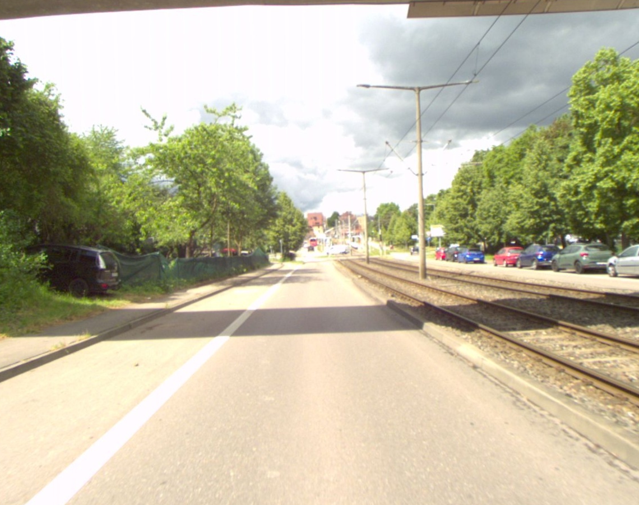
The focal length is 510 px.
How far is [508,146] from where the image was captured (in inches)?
2558

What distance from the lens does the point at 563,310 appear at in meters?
12.0

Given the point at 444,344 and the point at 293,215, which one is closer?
the point at 444,344

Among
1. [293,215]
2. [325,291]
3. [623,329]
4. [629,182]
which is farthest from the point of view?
[293,215]

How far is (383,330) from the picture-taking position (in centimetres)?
1007

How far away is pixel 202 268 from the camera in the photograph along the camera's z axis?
26.2 metres

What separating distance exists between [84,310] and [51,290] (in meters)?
3.43

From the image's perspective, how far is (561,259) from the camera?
28.1 m

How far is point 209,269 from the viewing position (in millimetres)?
27762

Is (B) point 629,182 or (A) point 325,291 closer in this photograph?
(A) point 325,291

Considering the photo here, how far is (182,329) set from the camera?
11769 mm

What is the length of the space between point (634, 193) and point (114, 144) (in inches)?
1736

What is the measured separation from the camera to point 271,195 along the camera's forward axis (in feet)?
119

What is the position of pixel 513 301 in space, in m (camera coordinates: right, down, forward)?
(5.29, 1.34, 14.07)

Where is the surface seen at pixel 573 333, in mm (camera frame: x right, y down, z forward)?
(4549, 1458, 9275)

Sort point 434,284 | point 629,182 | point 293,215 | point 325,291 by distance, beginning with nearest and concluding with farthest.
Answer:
point 325,291
point 434,284
point 629,182
point 293,215

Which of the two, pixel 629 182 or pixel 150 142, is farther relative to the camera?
pixel 629 182

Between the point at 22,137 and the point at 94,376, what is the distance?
10920mm

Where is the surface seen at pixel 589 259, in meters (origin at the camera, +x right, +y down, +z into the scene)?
(13.18, 0.33, 25.33)

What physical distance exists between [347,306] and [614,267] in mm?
14830

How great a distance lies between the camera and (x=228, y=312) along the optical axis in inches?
588

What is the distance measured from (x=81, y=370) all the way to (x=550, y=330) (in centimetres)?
831

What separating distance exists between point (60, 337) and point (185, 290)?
1211 cm
